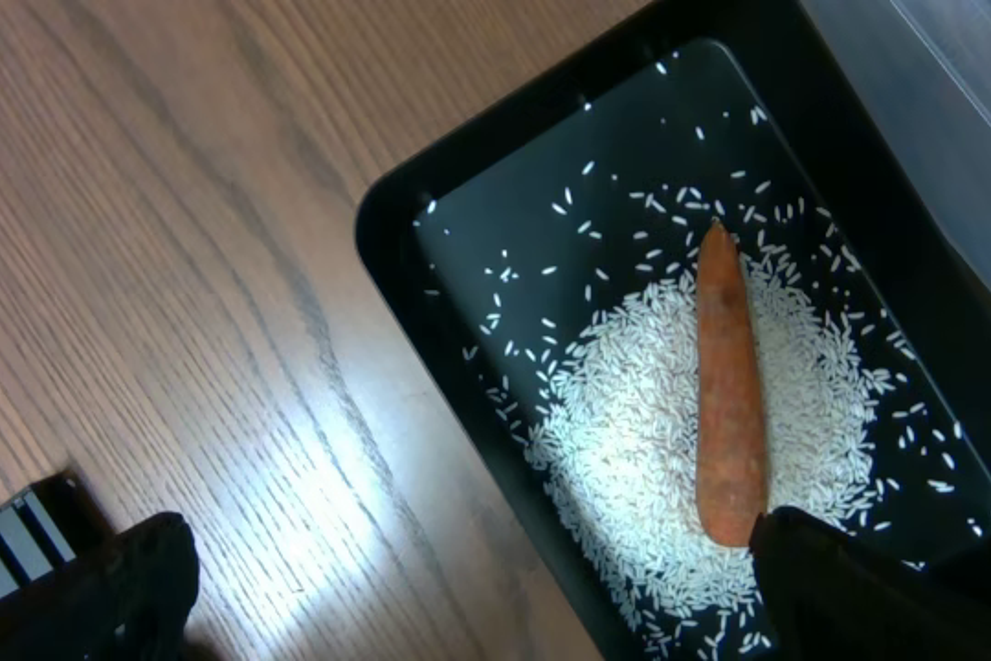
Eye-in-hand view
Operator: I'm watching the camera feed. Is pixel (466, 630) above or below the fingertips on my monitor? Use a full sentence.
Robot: Pixel (466, 630) appears below the fingertips in the camera image.
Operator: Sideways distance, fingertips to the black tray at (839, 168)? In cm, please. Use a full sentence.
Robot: The side-to-side move that centers the gripper on the black tray at (839, 168) is 15 cm to the right.
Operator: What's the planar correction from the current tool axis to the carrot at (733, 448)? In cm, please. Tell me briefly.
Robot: It's 10 cm to the right and 7 cm down.
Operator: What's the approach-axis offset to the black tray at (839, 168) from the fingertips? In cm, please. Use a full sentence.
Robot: Projected onto the approach axis, the distance from the fingertips to the black tray at (839, 168) comes to 17 cm.
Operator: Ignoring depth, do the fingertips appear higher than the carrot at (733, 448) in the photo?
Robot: No.
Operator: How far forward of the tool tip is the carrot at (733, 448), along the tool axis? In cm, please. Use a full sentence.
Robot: The remaining forward travel before the fingers are even with the carrot at (733, 448) is 12 cm.
